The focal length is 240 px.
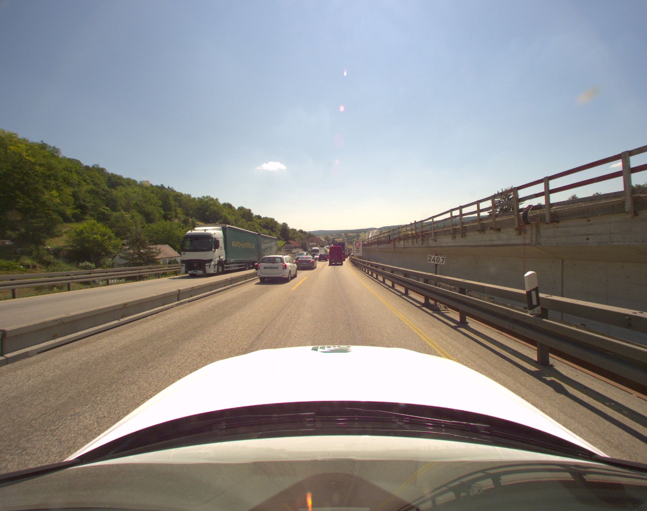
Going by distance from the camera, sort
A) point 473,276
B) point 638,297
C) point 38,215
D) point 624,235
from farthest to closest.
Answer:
1. point 38,215
2. point 473,276
3. point 638,297
4. point 624,235

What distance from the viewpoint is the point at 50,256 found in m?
47.9

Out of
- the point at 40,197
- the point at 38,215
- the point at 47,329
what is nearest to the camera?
the point at 47,329

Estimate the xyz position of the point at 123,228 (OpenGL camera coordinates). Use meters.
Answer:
(-56.39, 6.86, -66.77)

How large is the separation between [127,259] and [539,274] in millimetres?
54524

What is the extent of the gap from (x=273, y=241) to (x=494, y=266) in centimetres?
2701

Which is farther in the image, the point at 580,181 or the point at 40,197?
the point at 40,197

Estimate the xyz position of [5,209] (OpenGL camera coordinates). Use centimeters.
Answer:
(-5759, 775, -4320)

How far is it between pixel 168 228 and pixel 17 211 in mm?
27697

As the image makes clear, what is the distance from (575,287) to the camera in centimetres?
867

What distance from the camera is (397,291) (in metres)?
10.0

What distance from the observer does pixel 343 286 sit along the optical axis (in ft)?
38.6

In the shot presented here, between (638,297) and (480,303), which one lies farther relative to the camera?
(638,297)

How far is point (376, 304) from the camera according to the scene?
7.39 m

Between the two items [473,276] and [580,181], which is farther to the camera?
[473,276]

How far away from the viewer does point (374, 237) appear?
41.9 meters

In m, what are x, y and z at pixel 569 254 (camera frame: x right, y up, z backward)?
(8.41, -0.01, -8.42)

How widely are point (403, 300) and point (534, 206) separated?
601 centimetres

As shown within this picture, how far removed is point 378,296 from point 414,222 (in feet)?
46.6

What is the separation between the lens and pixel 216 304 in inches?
302

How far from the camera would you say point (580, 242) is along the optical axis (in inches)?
293

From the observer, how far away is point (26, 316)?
21.2 ft

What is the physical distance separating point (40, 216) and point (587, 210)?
7944 centimetres
